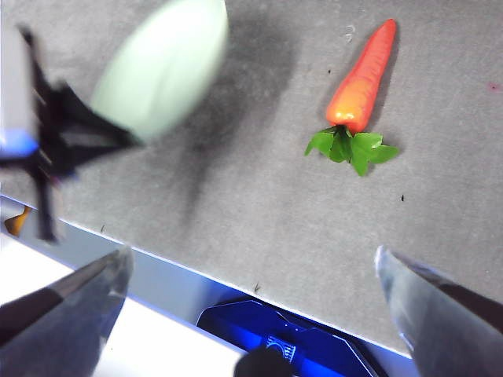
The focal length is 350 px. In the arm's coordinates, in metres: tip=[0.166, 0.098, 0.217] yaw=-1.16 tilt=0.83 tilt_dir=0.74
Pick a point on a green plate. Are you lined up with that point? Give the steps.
Green plate: at (161, 67)
Where the gripper would land if lowered vertically: (334, 305)
Offset right in the image ≈ -0.154 m
Offset up in the image ≈ 0.240 m
Image right, in the arm's axes = (cos(yaw), sin(yaw)) = (cos(-1.16), sin(-1.16)) = (0.399, -0.917)
Image up, in the arm's axes = (-sin(yaw), cos(yaw)) = (0.917, 0.399)
Move = offset right × image right + offset up × image up = -0.154 × (0.399, -0.917) + 0.240 × (0.917, 0.399) = (0.159, 0.237) m
New position = tip + move = (0.166, 0.098) + (0.159, 0.237) = (0.325, 0.335) m
Distance to move = √(0.159² + 0.237²) = 0.285 m
Lined up (within 0.02 m)? 0.285 ≥ 0.02, so no
